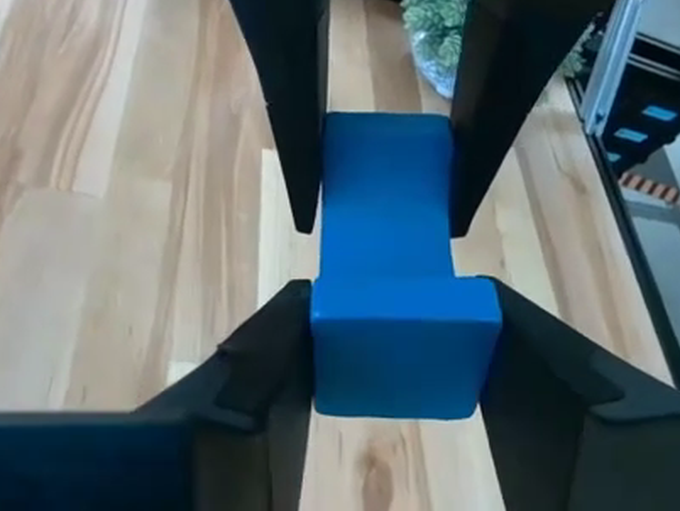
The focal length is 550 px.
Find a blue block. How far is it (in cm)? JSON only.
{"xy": [405, 318], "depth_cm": 8.4}
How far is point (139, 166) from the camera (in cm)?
31.9
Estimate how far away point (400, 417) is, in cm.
9.7
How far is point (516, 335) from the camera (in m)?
0.082
